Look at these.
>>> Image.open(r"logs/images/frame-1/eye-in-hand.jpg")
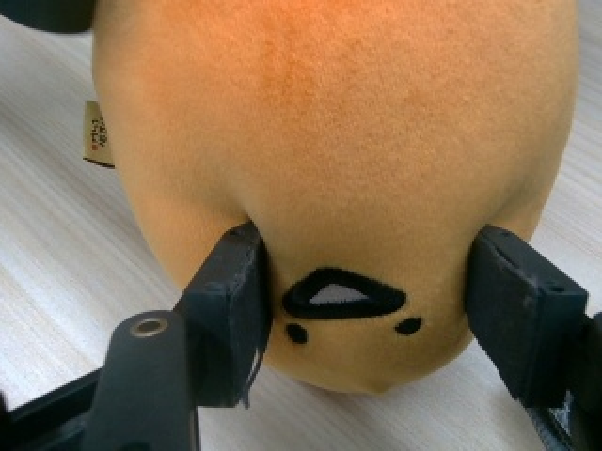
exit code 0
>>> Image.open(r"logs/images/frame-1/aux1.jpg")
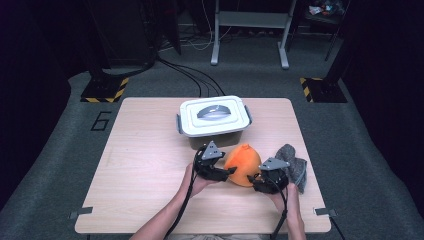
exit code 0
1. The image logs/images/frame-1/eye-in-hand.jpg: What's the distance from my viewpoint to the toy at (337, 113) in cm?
7.2 centimeters
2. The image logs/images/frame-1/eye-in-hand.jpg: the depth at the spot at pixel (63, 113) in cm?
19.7 centimeters
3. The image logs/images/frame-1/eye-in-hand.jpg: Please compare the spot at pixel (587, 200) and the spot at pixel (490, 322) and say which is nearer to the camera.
the spot at pixel (490, 322)
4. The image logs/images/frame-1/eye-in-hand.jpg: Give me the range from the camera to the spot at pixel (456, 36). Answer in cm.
6.4 centimeters
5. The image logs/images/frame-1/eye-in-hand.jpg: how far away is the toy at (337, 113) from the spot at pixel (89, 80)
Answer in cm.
18.3 centimeters
